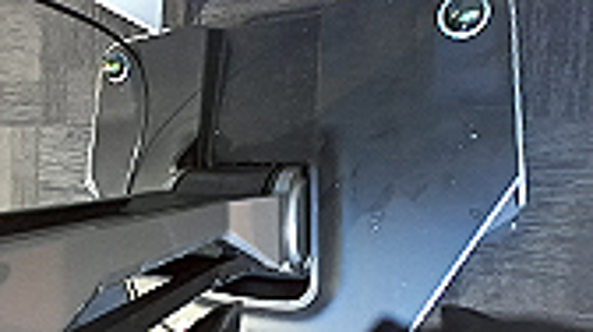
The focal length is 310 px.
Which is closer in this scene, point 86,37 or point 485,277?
point 485,277

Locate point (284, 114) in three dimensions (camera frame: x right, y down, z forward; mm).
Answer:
(-6, -83, 477)

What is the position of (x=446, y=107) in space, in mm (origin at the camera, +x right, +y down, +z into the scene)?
(193, -75, 376)

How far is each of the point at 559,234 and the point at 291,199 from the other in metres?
0.551

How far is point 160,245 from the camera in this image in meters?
0.189

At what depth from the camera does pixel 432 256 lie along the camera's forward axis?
36.4 cm

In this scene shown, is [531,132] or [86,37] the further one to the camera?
[86,37]

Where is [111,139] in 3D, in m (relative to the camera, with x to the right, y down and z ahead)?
(-0.317, -0.053, 0.551)

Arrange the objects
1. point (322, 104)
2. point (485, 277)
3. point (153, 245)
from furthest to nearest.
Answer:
point (485, 277), point (322, 104), point (153, 245)

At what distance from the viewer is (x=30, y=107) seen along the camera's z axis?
1.015m

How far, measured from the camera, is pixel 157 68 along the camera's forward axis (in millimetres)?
533

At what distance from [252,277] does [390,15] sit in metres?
0.419

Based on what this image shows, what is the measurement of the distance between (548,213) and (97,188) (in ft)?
2.720

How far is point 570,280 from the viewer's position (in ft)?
1.842

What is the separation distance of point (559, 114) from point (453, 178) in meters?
0.378

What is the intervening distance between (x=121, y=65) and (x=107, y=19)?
504 millimetres

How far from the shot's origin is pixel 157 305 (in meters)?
0.198

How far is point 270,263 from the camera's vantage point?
31.3cm

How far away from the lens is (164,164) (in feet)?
1.657

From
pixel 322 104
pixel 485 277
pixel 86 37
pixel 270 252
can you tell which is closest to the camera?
pixel 270 252

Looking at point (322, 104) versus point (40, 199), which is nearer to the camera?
point (322, 104)

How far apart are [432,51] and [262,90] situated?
250mm

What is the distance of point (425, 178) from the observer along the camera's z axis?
375 mm
